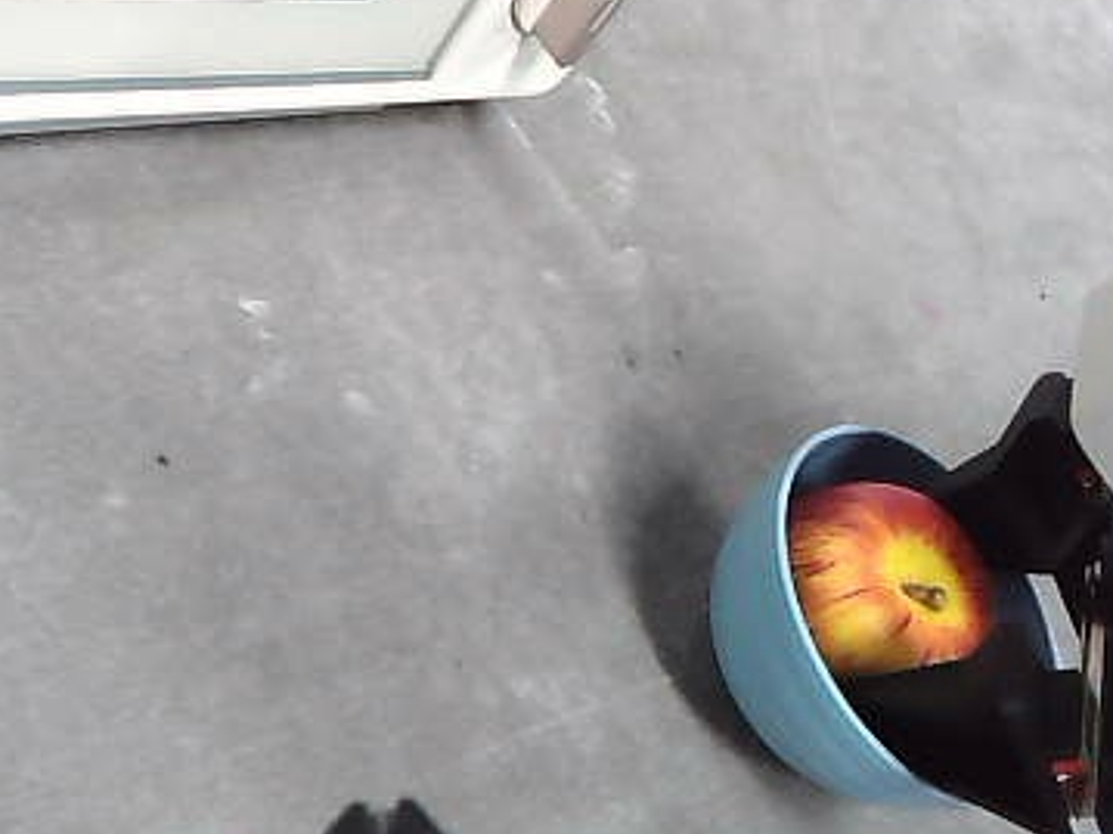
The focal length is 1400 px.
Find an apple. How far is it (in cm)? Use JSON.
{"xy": [891, 581], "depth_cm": 40.5}
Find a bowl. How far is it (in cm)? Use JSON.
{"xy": [758, 627], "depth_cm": 39.4}
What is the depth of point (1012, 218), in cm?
69.6
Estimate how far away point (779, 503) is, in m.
0.403
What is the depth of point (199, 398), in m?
0.417
